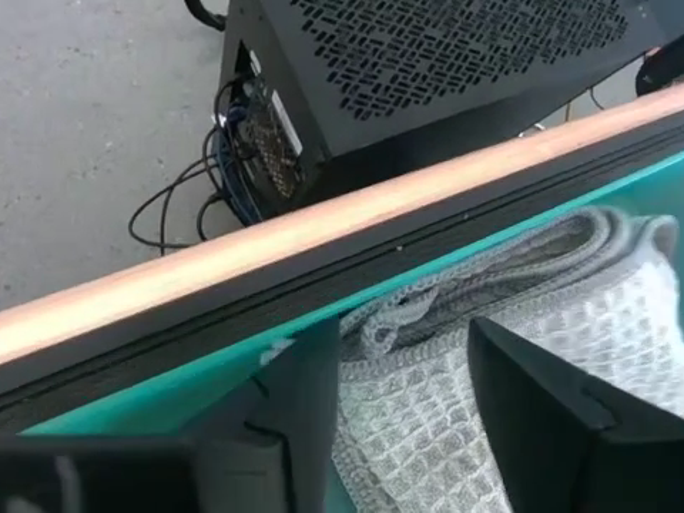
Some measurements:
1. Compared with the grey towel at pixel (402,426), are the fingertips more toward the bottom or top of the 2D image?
The fingertips are closer to the top edge than the grey towel at pixel (402,426).
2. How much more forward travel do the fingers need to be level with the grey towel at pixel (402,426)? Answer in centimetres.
Roughly 2.3 cm ahead of the tips.
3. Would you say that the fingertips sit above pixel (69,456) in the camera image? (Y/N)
Y.
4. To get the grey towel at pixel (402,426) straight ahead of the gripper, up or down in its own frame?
Move the gripper down.
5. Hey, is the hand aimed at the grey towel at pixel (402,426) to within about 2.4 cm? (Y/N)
N
